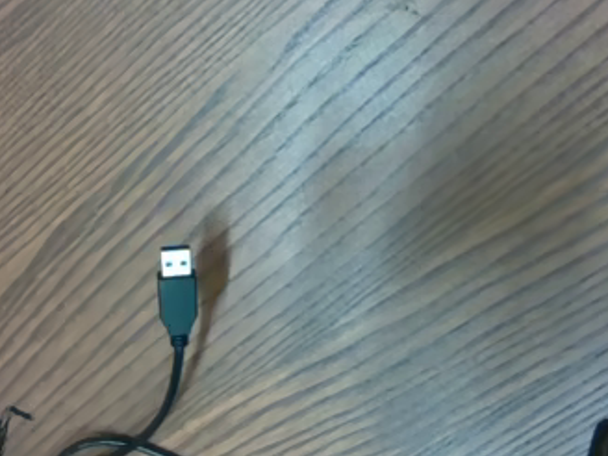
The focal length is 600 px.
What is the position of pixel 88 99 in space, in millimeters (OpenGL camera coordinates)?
(-103, 62, -287)

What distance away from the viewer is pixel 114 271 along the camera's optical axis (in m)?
0.299

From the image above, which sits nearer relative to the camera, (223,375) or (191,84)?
(191,84)

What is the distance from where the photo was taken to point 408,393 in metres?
0.281

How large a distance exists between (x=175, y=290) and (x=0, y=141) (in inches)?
4.87

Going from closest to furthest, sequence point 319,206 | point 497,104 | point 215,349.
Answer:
point 497,104, point 319,206, point 215,349

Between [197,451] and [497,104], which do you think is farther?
[197,451]

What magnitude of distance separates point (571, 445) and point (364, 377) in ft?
0.319

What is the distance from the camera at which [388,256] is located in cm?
27.2

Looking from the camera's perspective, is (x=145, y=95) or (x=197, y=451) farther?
(x=197, y=451)

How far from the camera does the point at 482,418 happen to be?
27.6cm

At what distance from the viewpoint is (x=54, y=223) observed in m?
0.301

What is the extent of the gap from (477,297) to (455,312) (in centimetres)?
1.2

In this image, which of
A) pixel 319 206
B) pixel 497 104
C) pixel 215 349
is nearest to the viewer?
pixel 497 104

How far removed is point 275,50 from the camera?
0.266 metres

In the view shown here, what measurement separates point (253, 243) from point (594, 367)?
16.1 centimetres

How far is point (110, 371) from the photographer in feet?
1.015

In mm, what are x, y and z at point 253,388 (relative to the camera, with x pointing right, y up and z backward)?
(-25, -79, -296)

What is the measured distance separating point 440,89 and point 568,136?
2.20 inches

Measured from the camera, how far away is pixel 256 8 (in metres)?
0.264

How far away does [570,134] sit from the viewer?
24.9 cm

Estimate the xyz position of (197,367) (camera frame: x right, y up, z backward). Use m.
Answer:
(-0.053, -0.070, -0.300)

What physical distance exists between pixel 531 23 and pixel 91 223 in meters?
0.220
